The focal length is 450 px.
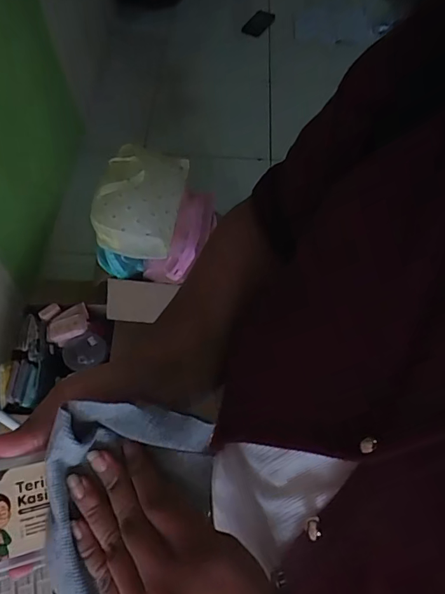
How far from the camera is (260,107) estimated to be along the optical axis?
167.4 centimetres

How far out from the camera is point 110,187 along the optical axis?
0.804m

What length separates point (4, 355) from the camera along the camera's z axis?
3.242ft

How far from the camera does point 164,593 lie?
0.229 metres

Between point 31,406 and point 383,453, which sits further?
point 31,406

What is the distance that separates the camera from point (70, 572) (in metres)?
0.262

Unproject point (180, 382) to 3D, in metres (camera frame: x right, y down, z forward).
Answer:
(-0.031, 0.064, 0.335)

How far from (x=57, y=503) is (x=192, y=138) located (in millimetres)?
1509

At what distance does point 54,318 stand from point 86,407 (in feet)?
2.474

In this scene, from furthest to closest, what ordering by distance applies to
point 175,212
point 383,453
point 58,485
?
point 175,212, point 58,485, point 383,453

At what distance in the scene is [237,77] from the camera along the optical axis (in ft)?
5.598

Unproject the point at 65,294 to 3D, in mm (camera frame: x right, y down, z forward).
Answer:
(-373, -7, 1060)

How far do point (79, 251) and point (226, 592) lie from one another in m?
1.060

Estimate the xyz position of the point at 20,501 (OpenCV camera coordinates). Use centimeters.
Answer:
(-12.1, 12.3, 26.8)

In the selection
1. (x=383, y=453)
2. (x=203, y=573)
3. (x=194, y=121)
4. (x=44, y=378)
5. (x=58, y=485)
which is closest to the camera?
(x=383, y=453)

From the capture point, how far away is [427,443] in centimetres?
18.6

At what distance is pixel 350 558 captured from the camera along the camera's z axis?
0.698ft

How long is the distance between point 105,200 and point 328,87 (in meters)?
1.253

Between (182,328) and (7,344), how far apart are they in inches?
30.75

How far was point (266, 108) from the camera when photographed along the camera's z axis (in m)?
1.673

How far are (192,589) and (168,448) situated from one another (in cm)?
7.6
